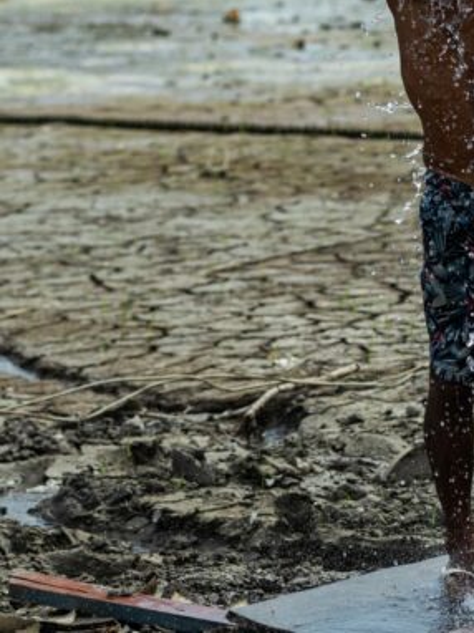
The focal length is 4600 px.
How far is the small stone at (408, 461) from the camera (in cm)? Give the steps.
Endpoints: (380, 474), (430, 474)
Real size ≈ 11.9 cm
Size in pixels = 430 - 380 = 50 px
Distance from the camera = focal length · real size / size in pixels = 4600 · 11.9 / 50 = 1094.8 cm
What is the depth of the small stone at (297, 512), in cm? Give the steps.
Endpoints: (274, 512), (317, 512)
Real size ≈ 9.6 cm
Size in pixels = 317 - 274 = 43 px
Distance from the camera = focal length · real size / size in pixels = 4600 · 9.6 / 43 = 1027.0 cm
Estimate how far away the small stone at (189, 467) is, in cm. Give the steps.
Endpoints: (169, 459), (215, 475)
Real size ≈ 11.7 cm
Size in pixels = √((215 - 169)² + (475 - 459)²) = 49 px
Distance from the camera = focal length · real size / size in pixels = 4600 · 11.7 / 49 = 1098.4 cm
